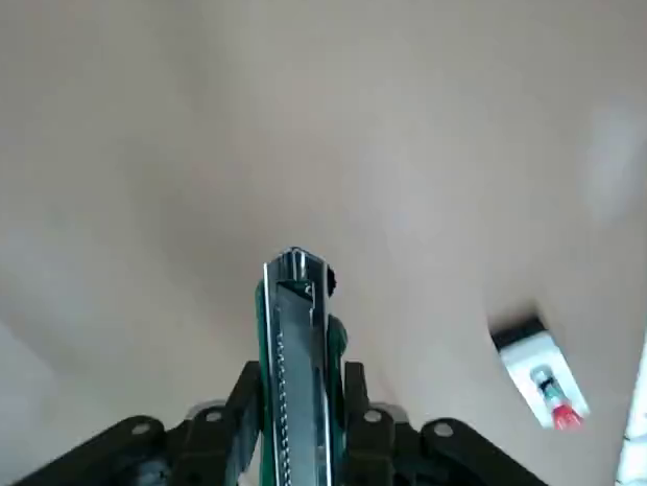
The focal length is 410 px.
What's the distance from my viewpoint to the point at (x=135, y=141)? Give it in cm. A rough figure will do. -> 41 centimetres
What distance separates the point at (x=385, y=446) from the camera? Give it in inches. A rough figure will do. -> 4 inches
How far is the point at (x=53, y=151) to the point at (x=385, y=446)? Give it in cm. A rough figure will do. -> 45 centimetres
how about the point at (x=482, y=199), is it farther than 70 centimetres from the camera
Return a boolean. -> False
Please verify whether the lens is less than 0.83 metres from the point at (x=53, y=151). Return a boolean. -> True
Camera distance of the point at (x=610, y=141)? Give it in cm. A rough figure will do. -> 43 centimetres
